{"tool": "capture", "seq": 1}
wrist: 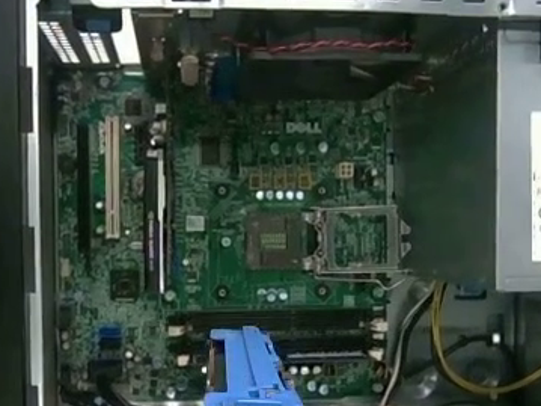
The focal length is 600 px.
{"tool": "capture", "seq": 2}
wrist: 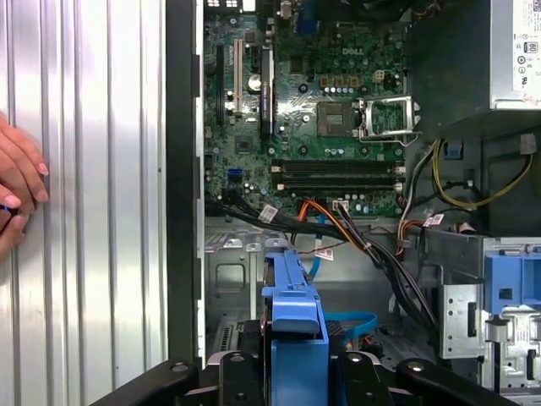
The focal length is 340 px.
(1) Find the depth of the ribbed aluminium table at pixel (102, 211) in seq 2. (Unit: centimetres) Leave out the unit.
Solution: 41.9
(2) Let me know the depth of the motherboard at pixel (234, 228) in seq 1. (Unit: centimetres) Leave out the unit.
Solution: 44.6
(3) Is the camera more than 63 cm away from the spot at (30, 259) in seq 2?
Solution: Nope
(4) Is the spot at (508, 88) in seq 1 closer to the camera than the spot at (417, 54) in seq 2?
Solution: Yep
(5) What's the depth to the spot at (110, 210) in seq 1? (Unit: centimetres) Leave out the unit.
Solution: 41.8
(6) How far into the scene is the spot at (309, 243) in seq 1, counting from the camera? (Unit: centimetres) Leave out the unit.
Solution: 45.2
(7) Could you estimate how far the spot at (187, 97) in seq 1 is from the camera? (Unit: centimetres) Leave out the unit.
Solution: 44.6
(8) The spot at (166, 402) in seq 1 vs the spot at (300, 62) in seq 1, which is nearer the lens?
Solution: spot at (300, 62) in seq 1
